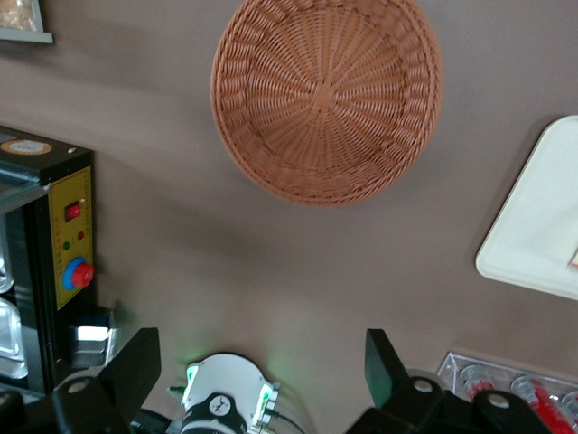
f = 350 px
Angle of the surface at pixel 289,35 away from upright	89°
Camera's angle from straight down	26°
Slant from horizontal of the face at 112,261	0°
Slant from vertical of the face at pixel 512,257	89°
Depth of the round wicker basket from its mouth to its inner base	4.6 centimeters
